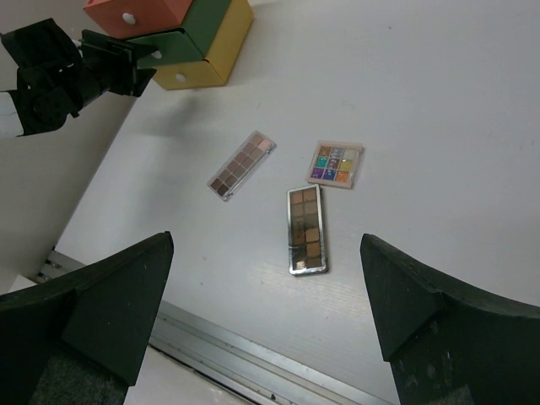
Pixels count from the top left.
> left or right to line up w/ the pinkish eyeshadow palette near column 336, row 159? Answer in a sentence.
For alignment with the pinkish eyeshadow palette near column 336, row 159, the direction of travel is right.
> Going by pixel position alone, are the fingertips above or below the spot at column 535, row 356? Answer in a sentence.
In the 2D image, the fingertips are above the spot at column 535, row 356.
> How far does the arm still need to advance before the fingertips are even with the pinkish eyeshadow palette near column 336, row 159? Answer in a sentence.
Looking down the gripper's axis, the fingertips are behind the pinkish eyeshadow palette near column 336, row 159 by 28.4 cm.
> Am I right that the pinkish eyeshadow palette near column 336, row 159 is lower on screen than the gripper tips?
No.
